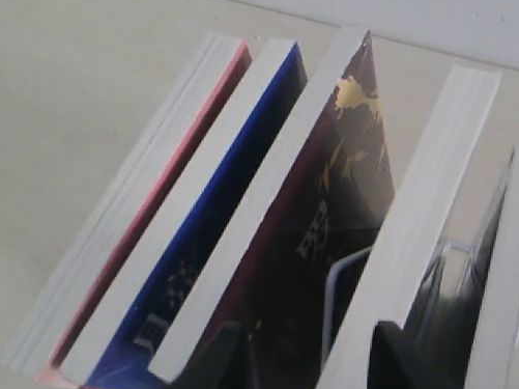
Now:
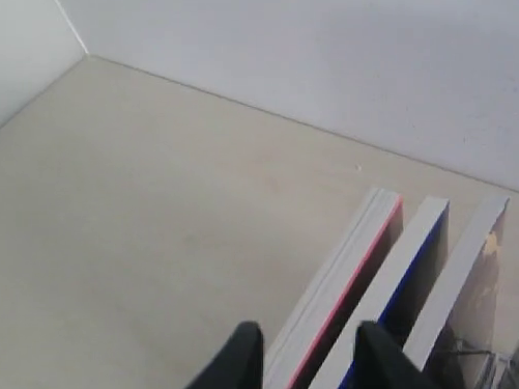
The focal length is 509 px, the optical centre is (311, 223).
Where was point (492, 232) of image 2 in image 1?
[348, 77]
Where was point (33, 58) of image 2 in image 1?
out of view
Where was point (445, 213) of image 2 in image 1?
[296, 59]
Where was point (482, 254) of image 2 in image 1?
[333, 105]
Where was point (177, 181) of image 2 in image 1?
[55, 68]
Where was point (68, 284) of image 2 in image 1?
out of view
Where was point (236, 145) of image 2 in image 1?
[120, 20]
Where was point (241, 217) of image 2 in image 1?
[131, 104]
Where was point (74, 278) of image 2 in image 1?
out of view
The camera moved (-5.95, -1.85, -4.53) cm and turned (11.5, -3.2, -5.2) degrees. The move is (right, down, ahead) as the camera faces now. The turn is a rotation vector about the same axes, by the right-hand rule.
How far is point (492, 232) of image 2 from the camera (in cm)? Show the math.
Same point in image 1: (348, 77)
Lens distortion: small
Corrected for the turn = (348, 77) rotated by (-11.5, 3.2, 5.2) degrees = (383, 187)
Disparity in x = 383 − 492 = -109 px
Pixels from centre = 383 − 311 = 72 px
Depth = (focal length × move right − pixels from centre × move ahead) / disparity = (509 × (-5.95) − 72 × (-4.53)) / (-109) = (-3028.55 − (-326.16)) / (-109) = -2702.39 / (-109) = 24.8 cm
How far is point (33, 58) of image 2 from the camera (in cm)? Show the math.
Same point in image 1: out of view, so can't triangulate
Estimated depth ≈ 71.5 cm
